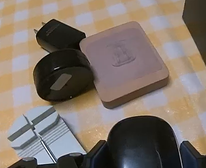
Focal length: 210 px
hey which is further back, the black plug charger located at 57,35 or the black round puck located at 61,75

the black plug charger

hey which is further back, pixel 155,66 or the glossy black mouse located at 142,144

pixel 155,66

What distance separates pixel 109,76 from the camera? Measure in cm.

18.4 centimeters

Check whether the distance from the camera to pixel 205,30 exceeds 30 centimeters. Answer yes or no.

no

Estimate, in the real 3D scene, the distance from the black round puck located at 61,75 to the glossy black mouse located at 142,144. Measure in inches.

3.2 inches

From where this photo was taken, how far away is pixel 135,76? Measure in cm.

18.0 centimeters

